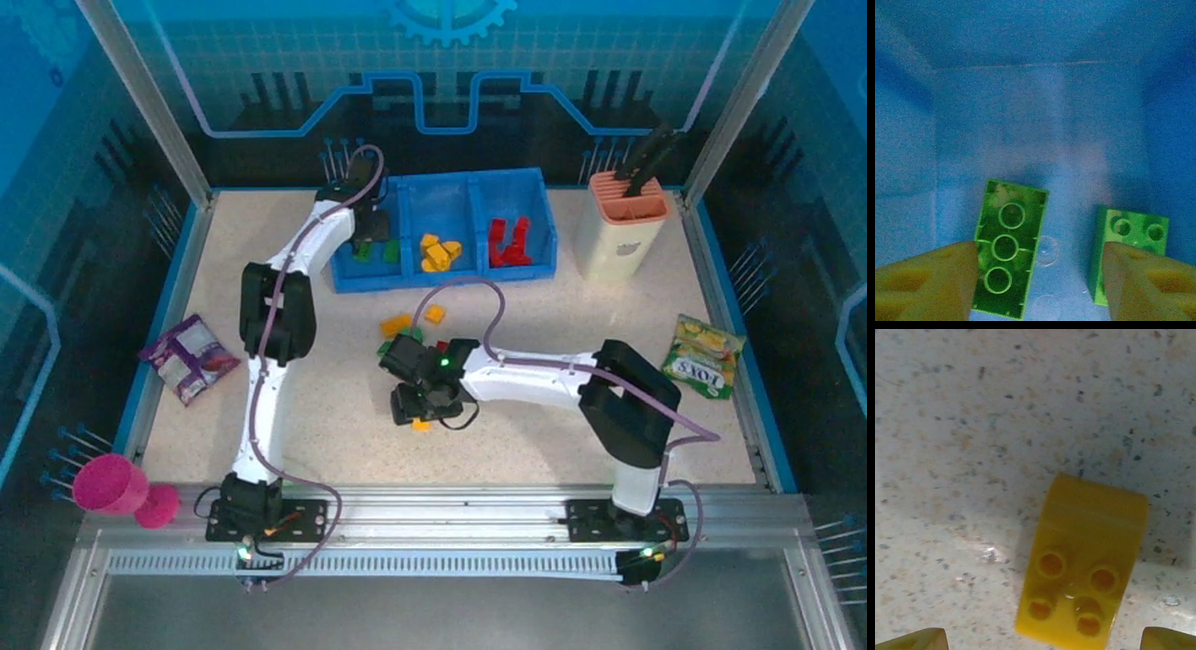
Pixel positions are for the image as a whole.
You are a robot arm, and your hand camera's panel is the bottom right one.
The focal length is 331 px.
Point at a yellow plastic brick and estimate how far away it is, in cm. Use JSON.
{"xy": [1081, 566], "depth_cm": 10.2}
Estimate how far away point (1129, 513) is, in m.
0.099
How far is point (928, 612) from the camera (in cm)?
14.4
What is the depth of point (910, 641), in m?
0.081
